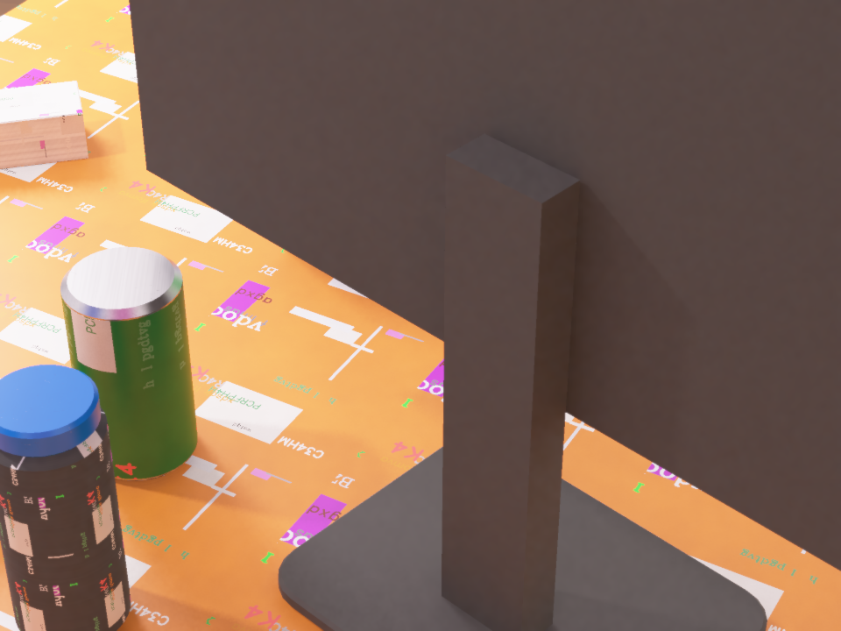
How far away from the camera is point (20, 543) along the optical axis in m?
0.895

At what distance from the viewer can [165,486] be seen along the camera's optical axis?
104.3cm

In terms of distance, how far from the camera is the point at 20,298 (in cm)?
118.7

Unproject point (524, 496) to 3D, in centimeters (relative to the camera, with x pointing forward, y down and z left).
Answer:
(86.9, 8.6, -4.9)

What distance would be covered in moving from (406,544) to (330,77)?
266mm

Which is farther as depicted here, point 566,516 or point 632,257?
point 566,516

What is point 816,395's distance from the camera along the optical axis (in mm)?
743

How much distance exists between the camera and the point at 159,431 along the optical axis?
40.36 inches

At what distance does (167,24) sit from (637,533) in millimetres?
370

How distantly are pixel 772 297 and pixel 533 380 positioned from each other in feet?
0.433

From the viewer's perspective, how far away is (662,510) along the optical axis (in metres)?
1.027

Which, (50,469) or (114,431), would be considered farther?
(114,431)

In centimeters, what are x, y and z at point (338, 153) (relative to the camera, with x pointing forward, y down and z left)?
(89.8, -7.9, 4.0)

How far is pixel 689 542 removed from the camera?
3.302 feet

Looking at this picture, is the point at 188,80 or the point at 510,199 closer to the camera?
the point at 510,199

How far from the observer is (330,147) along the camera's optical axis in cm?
90.0

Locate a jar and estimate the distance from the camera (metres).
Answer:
(60, 504), 0.877 metres

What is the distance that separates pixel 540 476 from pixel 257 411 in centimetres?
27.6
